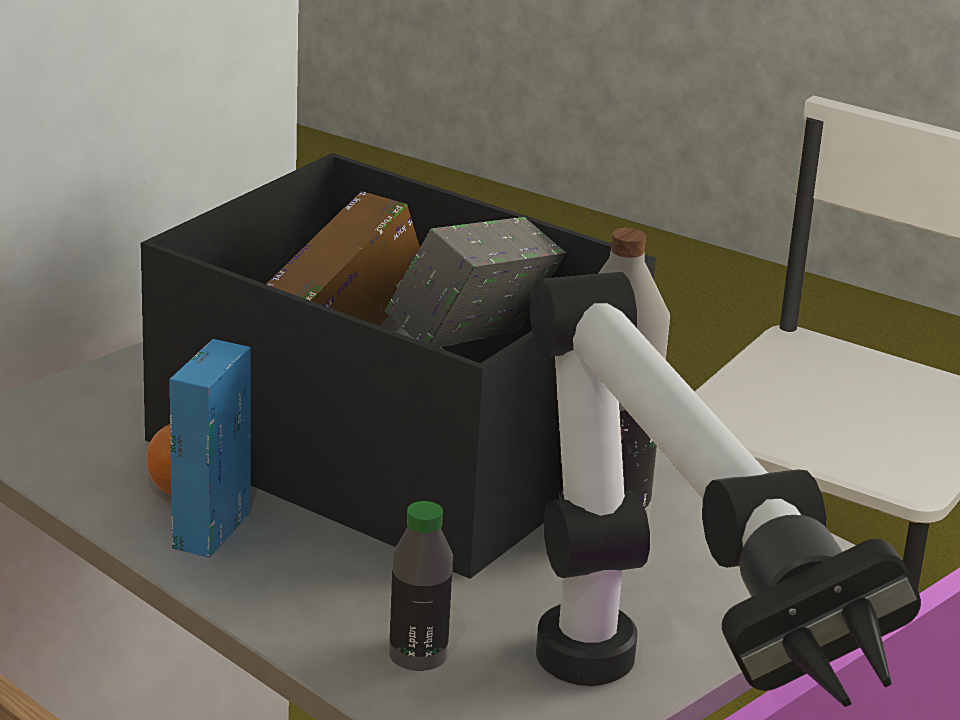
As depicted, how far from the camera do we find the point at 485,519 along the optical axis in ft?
6.60

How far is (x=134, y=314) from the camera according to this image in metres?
2.46

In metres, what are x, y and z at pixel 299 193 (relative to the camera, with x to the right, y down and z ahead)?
(-0.189, -0.174, 2.295)

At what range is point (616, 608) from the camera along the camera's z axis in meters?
1.88

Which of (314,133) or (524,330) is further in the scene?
(314,133)

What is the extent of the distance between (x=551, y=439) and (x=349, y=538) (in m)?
0.21

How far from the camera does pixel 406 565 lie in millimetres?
1847

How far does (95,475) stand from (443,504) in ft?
1.22

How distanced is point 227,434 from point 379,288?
0.855ft

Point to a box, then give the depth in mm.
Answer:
(355, 259), 2143 mm

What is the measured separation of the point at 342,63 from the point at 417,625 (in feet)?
11.62

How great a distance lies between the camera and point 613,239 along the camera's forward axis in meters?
1.96

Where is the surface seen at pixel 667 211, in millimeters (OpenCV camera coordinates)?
(423, -335, 4942)

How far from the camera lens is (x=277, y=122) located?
251.7 cm

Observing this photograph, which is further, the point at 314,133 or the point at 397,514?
the point at 314,133

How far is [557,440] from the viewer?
2085mm

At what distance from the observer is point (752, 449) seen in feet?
10.41

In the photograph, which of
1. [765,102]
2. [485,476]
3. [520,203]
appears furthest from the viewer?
[520,203]
